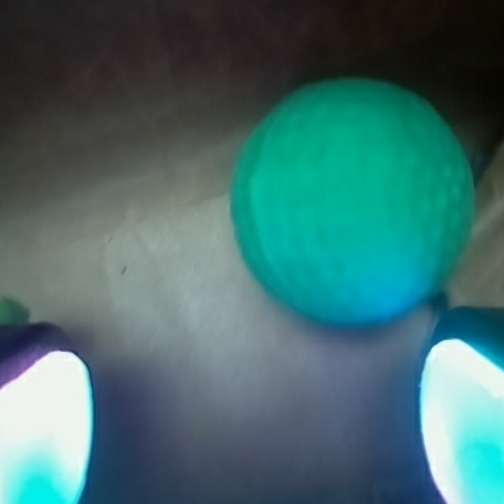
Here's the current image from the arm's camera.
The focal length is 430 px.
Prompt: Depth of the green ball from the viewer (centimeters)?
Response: approximately 5.9 cm

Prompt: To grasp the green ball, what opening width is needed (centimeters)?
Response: approximately 3.7 cm

